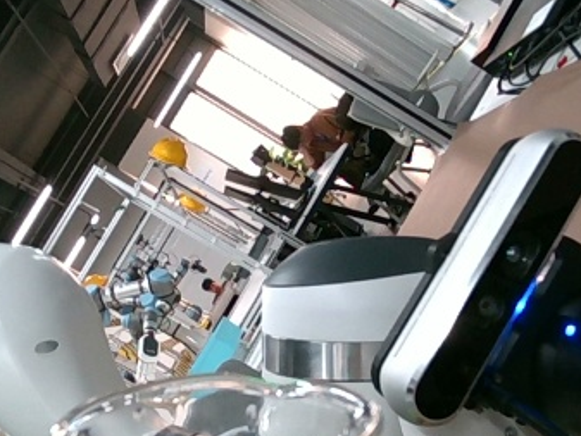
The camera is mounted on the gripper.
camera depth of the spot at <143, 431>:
119 millimeters
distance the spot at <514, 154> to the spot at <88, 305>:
290 millimeters
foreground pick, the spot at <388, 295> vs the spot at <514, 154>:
the spot at <514, 154>
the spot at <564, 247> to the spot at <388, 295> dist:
60 millimeters
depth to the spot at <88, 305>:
399 millimeters
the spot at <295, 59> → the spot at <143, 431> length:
1309 millimeters
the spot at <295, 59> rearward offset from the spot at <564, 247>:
1164 millimeters
